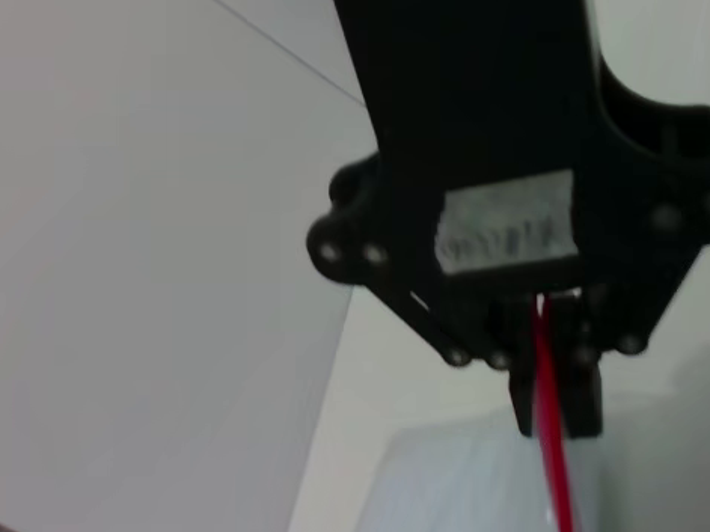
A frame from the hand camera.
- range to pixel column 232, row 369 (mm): 622
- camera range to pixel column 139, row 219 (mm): 619
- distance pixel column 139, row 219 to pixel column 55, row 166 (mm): 64
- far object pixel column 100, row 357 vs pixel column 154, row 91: pixel column 154, row 91
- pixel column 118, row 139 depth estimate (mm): 631
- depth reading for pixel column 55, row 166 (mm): 591
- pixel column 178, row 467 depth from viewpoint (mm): 570
